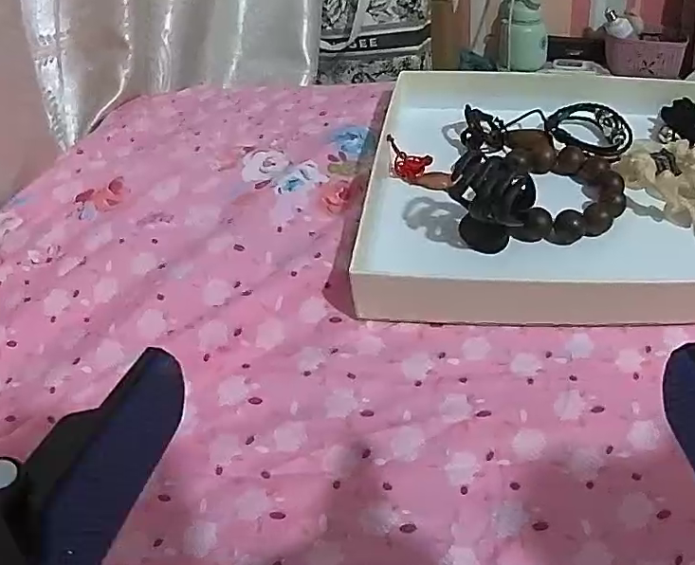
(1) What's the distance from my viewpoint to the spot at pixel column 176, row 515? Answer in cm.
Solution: 23.4 cm from the camera.
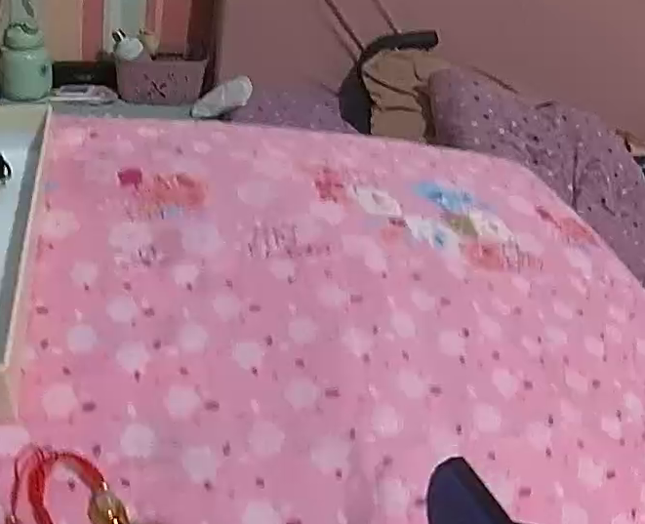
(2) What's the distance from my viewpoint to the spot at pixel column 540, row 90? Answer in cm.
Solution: 143.9 cm from the camera.
